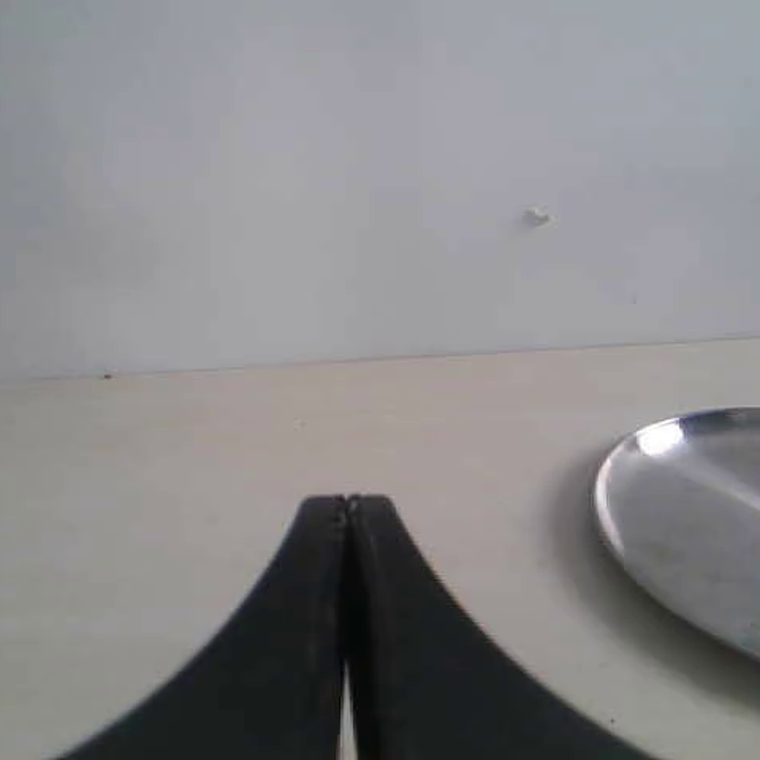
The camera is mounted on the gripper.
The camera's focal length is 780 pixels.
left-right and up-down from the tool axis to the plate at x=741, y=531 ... 23 cm right / 19 cm down
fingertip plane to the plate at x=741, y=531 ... 28 cm
